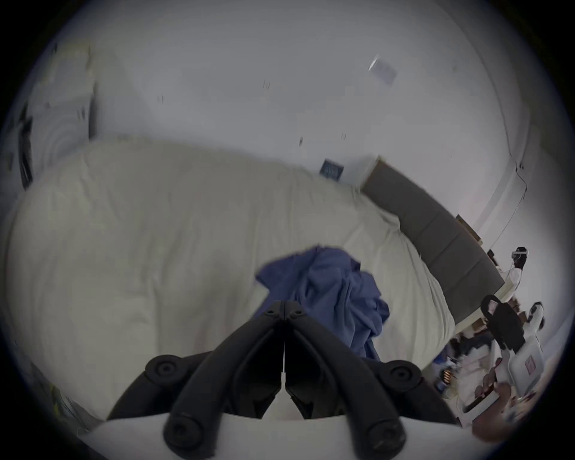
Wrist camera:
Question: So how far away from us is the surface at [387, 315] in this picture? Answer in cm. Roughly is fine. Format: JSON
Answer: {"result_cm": 37}

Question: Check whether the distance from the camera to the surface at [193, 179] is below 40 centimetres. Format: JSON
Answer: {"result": false}

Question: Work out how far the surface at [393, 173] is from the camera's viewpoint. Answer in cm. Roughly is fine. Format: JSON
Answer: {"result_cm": 95}

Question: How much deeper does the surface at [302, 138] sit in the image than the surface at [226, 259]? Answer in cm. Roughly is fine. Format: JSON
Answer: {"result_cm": 67}

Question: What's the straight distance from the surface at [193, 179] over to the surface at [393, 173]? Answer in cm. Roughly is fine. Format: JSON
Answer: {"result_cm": 113}

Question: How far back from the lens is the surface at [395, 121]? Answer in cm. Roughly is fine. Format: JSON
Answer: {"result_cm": 97}

